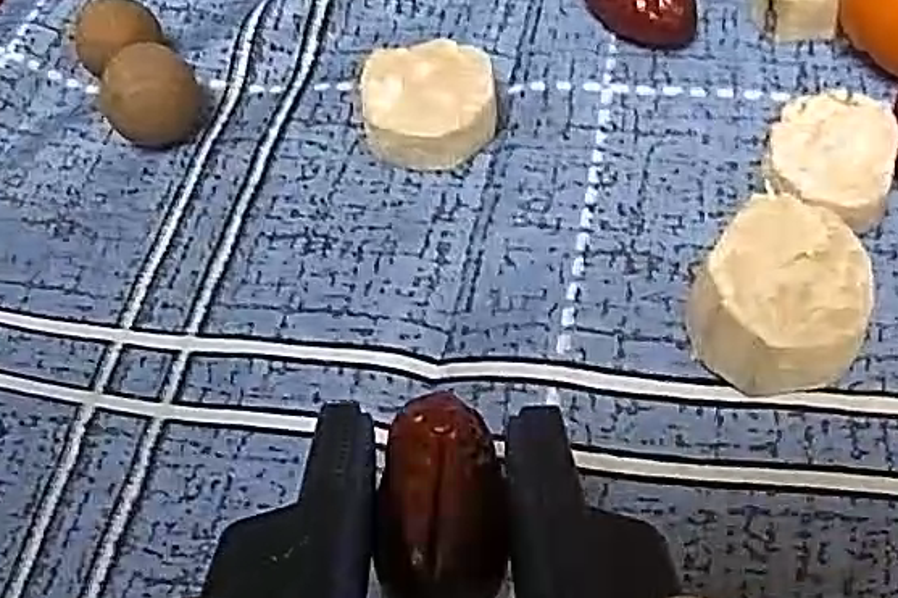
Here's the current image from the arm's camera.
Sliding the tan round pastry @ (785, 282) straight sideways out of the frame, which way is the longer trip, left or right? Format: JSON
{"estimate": "left"}
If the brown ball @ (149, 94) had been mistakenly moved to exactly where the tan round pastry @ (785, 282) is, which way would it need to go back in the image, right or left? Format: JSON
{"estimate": "left"}
